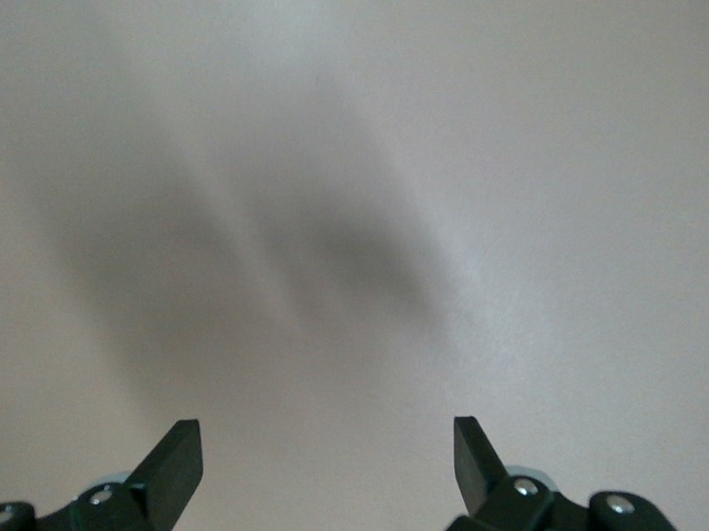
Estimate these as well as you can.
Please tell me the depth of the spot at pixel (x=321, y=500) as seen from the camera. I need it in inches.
Depth: 13.1 in.
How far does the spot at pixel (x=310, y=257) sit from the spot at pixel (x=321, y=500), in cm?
Around 19.0 cm.
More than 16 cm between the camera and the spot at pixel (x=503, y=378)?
yep
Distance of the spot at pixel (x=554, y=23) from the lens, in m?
It's roughly 0.304 m from the lens.
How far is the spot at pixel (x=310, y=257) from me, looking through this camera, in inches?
About 13.0 in from the camera.
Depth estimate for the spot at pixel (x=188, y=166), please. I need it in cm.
34.2 cm, roughly.
